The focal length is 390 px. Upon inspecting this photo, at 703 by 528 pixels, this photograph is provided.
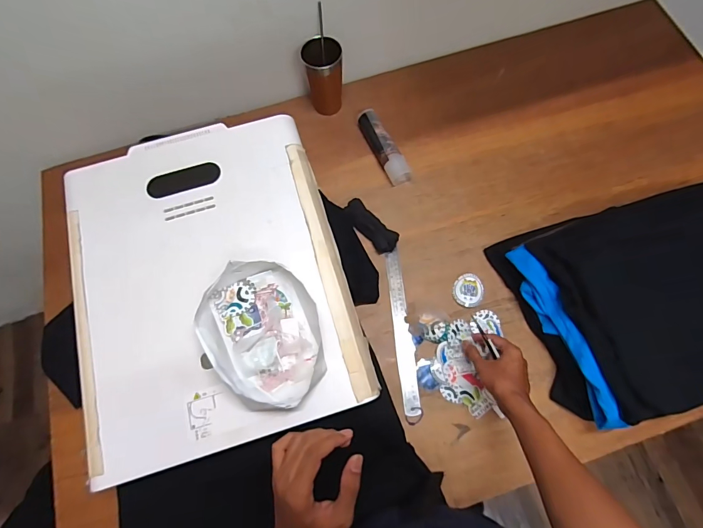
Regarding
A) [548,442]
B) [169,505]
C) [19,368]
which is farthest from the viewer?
[19,368]

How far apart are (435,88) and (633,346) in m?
0.701

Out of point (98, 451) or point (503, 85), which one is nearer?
point (98, 451)

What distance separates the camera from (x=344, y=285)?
596 millimetres

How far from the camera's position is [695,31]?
1308mm

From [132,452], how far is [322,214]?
1.413 feet

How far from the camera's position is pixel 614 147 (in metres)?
0.833

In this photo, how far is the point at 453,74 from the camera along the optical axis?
965mm

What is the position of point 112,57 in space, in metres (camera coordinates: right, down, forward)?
(-0.633, -0.547, 1.021)

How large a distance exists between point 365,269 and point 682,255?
561mm

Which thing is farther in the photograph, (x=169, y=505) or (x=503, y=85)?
(x=503, y=85)

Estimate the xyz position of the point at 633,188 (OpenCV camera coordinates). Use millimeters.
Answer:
(573, -153, 782)

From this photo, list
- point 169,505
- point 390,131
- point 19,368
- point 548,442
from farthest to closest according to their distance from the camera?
point 19,368
point 390,131
point 169,505
point 548,442

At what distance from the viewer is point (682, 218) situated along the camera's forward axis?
687 millimetres

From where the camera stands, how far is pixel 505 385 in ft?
1.871

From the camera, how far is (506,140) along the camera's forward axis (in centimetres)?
84.9

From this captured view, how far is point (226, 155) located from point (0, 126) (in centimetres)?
143.8

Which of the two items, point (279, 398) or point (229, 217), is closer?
point (279, 398)

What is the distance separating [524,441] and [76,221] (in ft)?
2.507

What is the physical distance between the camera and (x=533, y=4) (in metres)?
1.601

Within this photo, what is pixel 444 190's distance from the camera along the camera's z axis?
2.700 feet

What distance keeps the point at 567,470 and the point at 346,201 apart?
569 millimetres

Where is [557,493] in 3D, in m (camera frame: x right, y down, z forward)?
(0.235, 0.262, 0.439)
